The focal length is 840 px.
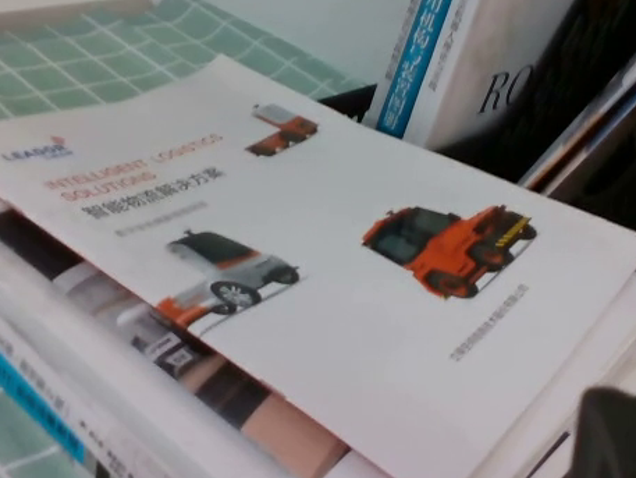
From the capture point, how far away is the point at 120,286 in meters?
0.349

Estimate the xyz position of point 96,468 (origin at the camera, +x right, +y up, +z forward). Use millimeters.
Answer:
(-90, -93, 344)

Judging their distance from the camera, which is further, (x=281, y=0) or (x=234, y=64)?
(x=281, y=0)

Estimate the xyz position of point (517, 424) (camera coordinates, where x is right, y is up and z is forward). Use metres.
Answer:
(0.070, -0.065, 0.302)

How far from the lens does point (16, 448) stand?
1.318 feet

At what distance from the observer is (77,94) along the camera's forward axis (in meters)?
0.751

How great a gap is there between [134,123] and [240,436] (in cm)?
22.4

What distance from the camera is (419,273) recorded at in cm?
36.6

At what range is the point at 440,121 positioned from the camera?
51.1cm

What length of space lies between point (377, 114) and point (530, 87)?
11.0cm

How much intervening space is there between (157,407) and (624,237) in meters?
0.235

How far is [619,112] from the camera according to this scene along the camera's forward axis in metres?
0.457

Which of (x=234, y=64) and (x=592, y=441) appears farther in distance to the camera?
(x=234, y=64)

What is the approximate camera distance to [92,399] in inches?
12.76

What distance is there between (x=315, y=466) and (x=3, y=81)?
0.597 metres

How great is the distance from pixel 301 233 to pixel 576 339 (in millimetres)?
126

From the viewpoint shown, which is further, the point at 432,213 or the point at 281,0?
the point at 281,0

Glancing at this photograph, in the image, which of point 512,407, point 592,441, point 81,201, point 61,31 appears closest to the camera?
point 592,441

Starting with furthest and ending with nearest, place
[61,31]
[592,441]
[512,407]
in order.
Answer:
[61,31]
[512,407]
[592,441]

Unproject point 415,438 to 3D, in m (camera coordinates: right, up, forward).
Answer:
(0.032, -0.066, 0.284)

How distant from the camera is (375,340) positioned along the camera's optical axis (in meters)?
0.324

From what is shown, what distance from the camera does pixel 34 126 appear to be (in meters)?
0.432

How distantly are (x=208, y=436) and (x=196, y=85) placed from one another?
0.892 feet
